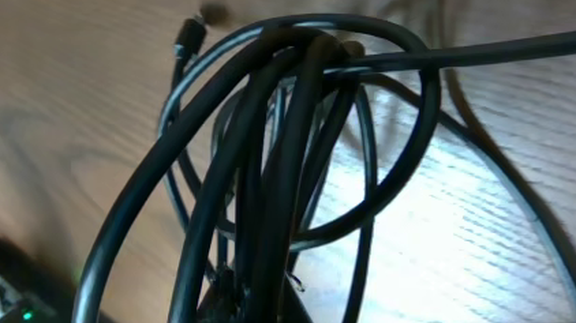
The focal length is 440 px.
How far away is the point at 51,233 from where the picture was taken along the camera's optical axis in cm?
38.9

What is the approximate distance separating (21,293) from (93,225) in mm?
154

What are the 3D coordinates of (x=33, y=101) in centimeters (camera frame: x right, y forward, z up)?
(-19.3, 31.6, 4.5)

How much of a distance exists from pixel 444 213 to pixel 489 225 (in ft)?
0.06

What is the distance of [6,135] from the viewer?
36.0 centimetres

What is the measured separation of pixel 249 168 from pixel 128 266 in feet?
0.95

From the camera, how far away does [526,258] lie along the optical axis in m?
0.18

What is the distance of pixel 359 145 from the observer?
7.76 inches

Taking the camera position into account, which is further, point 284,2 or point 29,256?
point 29,256

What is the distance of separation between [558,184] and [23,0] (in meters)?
0.31

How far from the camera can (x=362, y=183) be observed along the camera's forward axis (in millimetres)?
204

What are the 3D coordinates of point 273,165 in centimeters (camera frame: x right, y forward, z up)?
(-0.3, 8.4, -0.1)

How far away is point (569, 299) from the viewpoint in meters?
0.18

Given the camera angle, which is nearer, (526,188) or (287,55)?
(287,55)

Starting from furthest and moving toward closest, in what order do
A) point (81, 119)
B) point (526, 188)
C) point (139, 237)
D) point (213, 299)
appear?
point (139, 237) > point (81, 119) > point (526, 188) > point (213, 299)

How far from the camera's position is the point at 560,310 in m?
0.18

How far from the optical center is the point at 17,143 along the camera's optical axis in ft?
1.17

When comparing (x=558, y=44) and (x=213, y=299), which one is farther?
(x=558, y=44)

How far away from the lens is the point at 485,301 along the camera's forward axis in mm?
199

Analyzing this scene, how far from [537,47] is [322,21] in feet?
0.24

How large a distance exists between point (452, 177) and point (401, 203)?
0.083 feet

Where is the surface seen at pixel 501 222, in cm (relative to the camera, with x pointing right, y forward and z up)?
(8.2, 18.1, -2.4)

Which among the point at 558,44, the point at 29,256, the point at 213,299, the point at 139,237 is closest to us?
the point at 213,299
